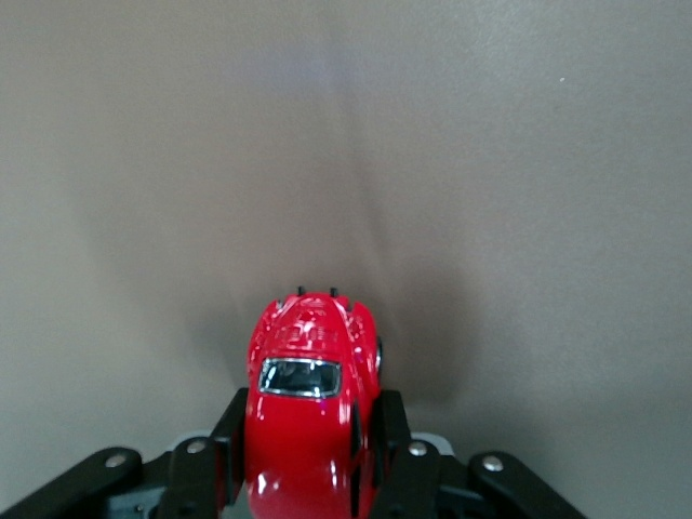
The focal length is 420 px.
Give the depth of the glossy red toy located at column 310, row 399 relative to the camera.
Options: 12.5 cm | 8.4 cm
12.5 cm
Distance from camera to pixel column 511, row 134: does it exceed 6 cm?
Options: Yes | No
Yes
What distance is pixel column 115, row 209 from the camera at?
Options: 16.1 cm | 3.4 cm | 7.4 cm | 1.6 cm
16.1 cm
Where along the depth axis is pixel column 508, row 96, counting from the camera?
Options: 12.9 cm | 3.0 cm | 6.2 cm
12.9 cm
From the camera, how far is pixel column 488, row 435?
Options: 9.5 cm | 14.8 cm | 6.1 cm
14.8 cm
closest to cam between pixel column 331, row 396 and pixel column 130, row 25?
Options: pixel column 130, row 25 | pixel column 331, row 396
pixel column 331, row 396
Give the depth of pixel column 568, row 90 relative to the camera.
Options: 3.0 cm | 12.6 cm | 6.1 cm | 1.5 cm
12.6 cm
